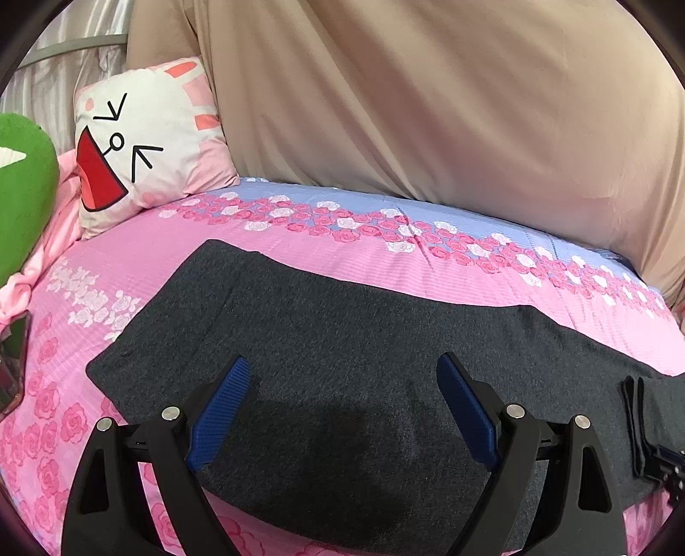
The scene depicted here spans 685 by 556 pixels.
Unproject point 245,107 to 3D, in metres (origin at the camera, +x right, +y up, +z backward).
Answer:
(-0.192, 0.352, -0.403)

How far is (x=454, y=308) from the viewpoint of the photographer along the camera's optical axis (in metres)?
0.22

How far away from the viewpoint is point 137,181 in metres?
0.33

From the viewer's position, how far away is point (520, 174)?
333 millimetres

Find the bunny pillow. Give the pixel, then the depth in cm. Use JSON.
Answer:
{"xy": [141, 141], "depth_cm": 30.8}

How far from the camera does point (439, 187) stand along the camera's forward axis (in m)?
0.43

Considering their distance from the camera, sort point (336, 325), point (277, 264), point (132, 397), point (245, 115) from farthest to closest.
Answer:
point (245, 115) > point (277, 264) > point (336, 325) > point (132, 397)

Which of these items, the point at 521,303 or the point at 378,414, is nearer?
the point at 378,414

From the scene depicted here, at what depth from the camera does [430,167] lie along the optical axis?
0.40 metres

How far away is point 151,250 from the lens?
0.917ft

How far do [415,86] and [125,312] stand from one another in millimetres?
455

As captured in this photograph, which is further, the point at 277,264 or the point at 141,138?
the point at 141,138

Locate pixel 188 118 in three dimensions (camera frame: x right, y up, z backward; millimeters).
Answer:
(-294, 322, -362)

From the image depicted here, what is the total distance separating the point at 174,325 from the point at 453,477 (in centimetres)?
20.7

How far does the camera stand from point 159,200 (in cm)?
39.2

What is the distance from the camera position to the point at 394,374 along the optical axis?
0.17 meters

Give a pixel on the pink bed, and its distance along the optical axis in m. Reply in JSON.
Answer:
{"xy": [300, 240], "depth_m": 0.319}

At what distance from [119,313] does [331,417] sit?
224 millimetres

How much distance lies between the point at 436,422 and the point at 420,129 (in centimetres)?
39.6
